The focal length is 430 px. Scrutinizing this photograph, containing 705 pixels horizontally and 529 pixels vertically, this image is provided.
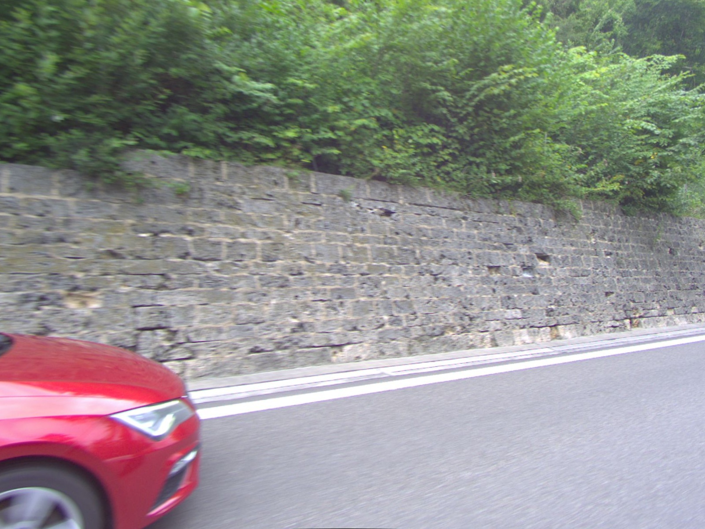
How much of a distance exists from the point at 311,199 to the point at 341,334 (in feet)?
6.72

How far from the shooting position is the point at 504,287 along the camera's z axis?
28.3 feet

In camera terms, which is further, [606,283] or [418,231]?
[606,283]

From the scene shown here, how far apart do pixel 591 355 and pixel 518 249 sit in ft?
8.33

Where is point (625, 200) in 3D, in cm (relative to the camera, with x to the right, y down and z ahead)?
(761, -173, 1222)

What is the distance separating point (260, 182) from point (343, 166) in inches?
68.7

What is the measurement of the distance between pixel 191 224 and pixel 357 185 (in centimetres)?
283

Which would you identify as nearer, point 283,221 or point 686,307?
point 283,221

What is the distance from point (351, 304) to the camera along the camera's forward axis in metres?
6.63

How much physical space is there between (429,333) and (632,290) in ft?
23.2

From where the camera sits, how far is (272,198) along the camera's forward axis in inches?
251

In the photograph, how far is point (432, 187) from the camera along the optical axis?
8226 mm

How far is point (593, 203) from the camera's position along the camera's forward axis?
1126 cm

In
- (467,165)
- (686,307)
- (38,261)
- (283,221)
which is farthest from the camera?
(686,307)

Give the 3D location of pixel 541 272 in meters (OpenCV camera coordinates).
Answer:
(4.07, 0.17, 9.39)

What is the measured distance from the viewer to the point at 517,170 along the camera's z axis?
9.61 meters

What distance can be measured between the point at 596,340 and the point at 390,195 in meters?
5.17

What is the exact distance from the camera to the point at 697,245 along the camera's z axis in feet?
46.6

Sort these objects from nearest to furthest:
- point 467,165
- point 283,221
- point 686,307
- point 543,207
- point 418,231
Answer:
point 283,221 → point 418,231 → point 467,165 → point 543,207 → point 686,307

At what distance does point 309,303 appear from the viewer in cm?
630

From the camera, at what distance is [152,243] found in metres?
5.39

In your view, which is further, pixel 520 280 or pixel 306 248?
pixel 520 280

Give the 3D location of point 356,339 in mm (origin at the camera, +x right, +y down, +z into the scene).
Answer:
(54, 1090, 6538)
